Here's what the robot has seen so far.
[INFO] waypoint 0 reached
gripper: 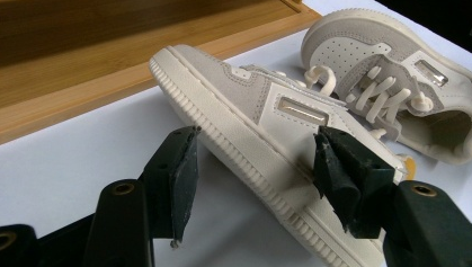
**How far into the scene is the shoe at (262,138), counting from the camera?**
Close to 0.108 meters.

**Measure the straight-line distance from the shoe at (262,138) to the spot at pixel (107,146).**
~0.116 meters

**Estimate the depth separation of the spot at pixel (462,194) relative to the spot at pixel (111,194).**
Around 0.135 meters, I think.

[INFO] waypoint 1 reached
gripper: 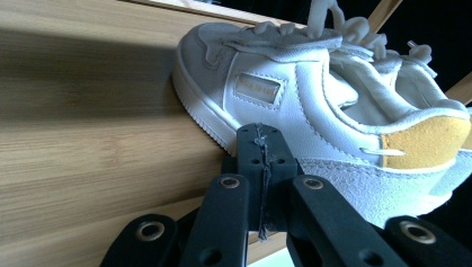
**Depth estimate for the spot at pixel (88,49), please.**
The spot at pixel (88,49) sits about 0.149 meters away.

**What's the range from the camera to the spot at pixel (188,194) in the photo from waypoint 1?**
I'd say 0.111 meters.

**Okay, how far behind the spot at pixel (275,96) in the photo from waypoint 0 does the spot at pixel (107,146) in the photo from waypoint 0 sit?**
Something like 0.037 meters.

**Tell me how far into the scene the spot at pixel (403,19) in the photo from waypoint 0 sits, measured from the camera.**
The depth is 0.371 meters.

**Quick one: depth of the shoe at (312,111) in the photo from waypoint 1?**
I'd say 0.105 meters.

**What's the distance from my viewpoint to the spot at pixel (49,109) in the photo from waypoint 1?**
The spot at pixel (49,109) in the photo from waypoint 1 sits about 0.113 meters away.

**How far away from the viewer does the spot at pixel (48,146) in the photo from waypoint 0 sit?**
Looks like 0.159 meters.

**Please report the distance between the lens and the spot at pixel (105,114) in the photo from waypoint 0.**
That's 0.181 meters.

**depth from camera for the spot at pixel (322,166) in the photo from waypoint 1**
That's 0.102 meters.

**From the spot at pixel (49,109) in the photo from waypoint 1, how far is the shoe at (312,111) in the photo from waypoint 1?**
Around 0.120 meters.

